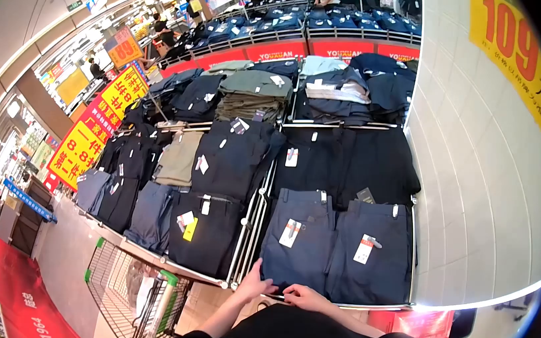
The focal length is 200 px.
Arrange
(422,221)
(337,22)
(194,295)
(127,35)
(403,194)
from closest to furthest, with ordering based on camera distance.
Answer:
(422,221) < (403,194) < (127,35) < (194,295) < (337,22)

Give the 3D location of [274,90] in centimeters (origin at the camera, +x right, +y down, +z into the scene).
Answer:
(2.4, -37.0, 91.5)

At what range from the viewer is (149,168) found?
3.365 ft

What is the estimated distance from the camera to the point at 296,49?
6.057 feet

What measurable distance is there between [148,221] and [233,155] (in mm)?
505

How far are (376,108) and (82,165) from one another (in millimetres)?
1924

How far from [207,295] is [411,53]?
283.4cm

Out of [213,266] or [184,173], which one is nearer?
[213,266]

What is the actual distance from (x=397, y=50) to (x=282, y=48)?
1221 mm

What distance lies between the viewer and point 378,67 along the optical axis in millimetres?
885

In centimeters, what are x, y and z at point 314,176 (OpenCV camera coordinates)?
(17.2, 3.0, 78.1)

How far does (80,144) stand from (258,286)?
5.314 feet

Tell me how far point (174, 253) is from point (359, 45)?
7.307ft

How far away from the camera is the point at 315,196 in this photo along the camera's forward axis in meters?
0.709

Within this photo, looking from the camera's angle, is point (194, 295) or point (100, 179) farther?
point (194, 295)

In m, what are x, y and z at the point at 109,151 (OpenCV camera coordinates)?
(-1.158, -0.128, 1.138)

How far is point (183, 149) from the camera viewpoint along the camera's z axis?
103.1 centimetres

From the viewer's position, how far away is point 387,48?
1.528m

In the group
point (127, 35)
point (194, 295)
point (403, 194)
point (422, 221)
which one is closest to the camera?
point (422, 221)

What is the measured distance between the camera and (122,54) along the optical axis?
767 millimetres

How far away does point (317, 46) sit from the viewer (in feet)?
5.732

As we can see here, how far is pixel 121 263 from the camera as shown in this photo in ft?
3.249

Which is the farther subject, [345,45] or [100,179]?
[345,45]
